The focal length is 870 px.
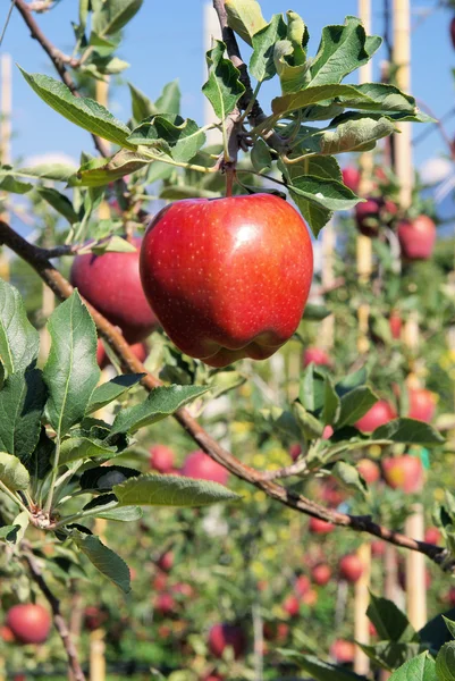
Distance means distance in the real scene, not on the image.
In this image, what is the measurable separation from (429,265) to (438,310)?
3485mm

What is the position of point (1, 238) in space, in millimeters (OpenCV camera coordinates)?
(-210, -95, 806)

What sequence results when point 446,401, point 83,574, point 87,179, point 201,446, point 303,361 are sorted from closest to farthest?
point 87,179 → point 201,446 → point 83,574 → point 303,361 → point 446,401

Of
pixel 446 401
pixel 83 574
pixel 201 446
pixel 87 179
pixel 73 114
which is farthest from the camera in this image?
pixel 446 401

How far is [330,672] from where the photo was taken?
27.9 inches

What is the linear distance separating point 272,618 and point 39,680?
199cm

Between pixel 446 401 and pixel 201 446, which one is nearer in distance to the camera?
pixel 201 446

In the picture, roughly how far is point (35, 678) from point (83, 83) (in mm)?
2435

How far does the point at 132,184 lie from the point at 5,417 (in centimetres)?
54

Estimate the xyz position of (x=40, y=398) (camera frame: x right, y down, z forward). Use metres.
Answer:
(-0.12, 0.04, 0.55)

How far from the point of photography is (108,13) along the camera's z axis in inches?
39.5

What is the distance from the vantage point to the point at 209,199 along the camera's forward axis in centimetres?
62

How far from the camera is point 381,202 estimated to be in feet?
8.28

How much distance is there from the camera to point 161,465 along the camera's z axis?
261 cm

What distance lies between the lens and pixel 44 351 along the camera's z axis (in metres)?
5.06

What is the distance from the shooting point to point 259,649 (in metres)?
2.17

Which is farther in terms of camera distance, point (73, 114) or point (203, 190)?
point (203, 190)

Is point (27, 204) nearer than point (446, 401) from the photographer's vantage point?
Yes

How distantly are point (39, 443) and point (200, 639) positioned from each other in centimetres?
253

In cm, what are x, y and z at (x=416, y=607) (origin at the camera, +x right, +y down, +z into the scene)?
(43, 61, 198)

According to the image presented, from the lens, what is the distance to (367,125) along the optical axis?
525 mm

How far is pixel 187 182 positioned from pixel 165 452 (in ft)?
5.90

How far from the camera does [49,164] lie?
0.88m
